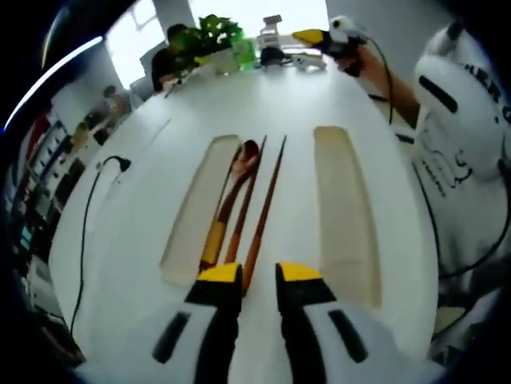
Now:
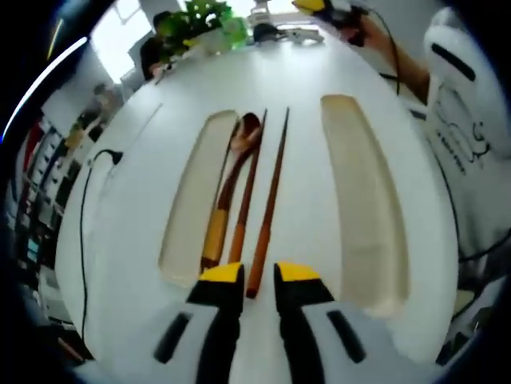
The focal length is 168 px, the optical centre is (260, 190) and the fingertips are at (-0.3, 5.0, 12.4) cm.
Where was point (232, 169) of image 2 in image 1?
[232, 189]
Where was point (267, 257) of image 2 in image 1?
[257, 263]
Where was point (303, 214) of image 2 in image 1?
[290, 229]
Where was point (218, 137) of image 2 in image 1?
[221, 159]
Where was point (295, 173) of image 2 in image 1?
[286, 194]
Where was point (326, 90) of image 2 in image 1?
[321, 120]
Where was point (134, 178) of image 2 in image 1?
[141, 186]
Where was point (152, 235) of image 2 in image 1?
[155, 240]
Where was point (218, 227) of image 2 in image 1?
[216, 236]
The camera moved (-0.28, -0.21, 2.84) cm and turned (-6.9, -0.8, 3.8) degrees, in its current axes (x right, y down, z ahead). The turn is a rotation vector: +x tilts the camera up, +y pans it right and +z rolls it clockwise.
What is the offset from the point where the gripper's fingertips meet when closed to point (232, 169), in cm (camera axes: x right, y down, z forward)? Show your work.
Same point in image 1: (232, 189)
Lens distortion: small
Without the rotation = (232, 189) rotated by (6.9, 0.8, -3.8) degrees = (234, 170)
Disparity in x = 234 - 232 = 2 px, too small to triangulate
Estimated depth ~ 17.6 cm
Right of the camera = (x - centre x) * depth / focal length = (232 - 260) * 17.6 / 168 = -2.9 cm
Down from the camera = (y - centre y) * depth / focal length = (169 - 190) * 17.6 / 168 = -2.2 cm
From the fingertips = (right, down, depth) - fingertips = (-2.9, -2.2, 17.6) - (-0.3, 5.0, 12.4) = (-2.6, -7.2, 5.2) cm
If I closed now, would that point be between the fingertips? no
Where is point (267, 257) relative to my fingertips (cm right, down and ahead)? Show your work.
Same point in image 1: (257, 263)
Lens distortion: too large to triangulate
Estimated depth ~ 12.9 cm
Right of the camera ~ 0.6 cm
Down from the camera ~ 5.5 cm
From the fingertips = (right, down, depth) - fingertips = (0.6, 5.5, 12.9) - (-0.3, 5.0, 12.4) = (0.9, 0.5, 0.5) cm
If I closed now, would that point be between the fingertips? yes
